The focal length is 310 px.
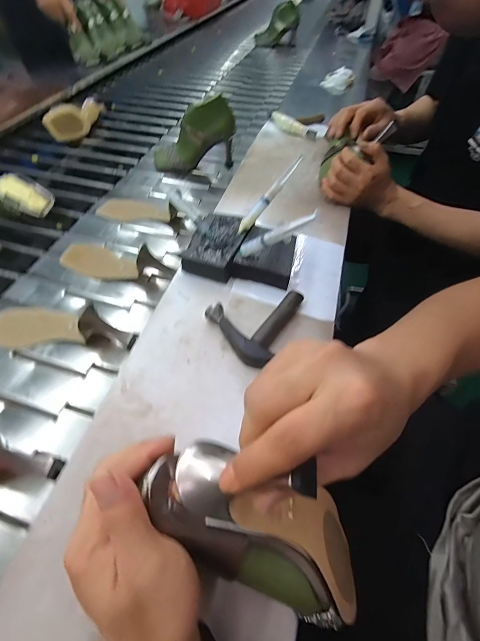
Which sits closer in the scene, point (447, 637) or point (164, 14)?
point (447, 637)

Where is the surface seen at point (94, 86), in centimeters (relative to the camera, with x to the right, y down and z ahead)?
(-57.2, -91.8, 122.2)

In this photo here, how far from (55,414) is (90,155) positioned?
0.737 m

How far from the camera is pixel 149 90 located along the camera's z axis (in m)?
1.200

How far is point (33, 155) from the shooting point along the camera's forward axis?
0.845 metres

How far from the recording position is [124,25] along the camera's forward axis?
1.340 meters

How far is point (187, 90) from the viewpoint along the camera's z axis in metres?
1.196

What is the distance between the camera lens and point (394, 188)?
1.882 feet

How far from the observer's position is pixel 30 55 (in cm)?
124.4

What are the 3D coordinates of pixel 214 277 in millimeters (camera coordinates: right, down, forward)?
(-38, -65, 471)

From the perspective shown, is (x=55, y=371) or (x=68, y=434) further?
(x=55, y=371)

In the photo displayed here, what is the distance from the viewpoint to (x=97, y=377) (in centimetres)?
44.4

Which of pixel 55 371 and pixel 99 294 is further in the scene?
pixel 99 294

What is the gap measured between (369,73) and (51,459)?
2503 millimetres

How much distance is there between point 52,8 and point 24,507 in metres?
1.616

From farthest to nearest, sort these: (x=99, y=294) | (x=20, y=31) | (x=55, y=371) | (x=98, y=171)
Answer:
1. (x=20, y=31)
2. (x=98, y=171)
3. (x=99, y=294)
4. (x=55, y=371)

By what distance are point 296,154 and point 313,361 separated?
0.674 metres

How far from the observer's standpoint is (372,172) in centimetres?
54.1

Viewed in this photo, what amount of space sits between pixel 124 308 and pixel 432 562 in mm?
520

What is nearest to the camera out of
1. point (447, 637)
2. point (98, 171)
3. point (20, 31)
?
point (447, 637)

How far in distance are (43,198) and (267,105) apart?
80.7 centimetres

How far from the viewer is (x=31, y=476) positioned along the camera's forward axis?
35.7 centimetres

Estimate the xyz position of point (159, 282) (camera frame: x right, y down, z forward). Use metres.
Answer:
(-0.151, -0.070, 0.579)
